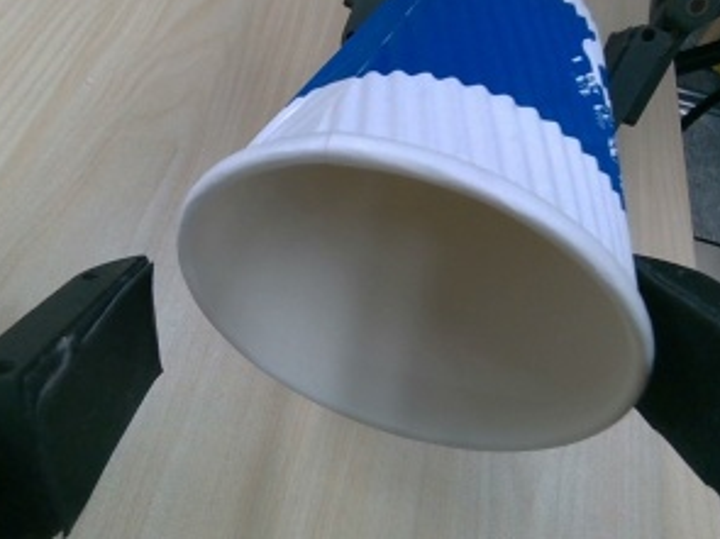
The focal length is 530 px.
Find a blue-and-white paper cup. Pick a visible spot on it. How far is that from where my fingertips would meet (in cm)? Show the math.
Where the fingertips would meet: at (375, 281), depth ~ 11.4 cm
Blue-and-white paper cup: at (450, 345), depth ~ 11.0 cm
Ahead = object depth - fingertip depth = 11.0 - 11.4 = -0.4 cm
Right of the fingertips ~ 1.5 cm
Down from the fingertips ~ 1.3 cm
Total distance = sqrt(ahead**2 + right**2 + down**2) = sqrt((-0.4)**2 + 1.5**2 + 1.3**2) = 2.0 cm
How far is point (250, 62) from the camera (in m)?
0.250
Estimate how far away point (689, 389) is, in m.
0.073
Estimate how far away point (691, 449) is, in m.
0.073
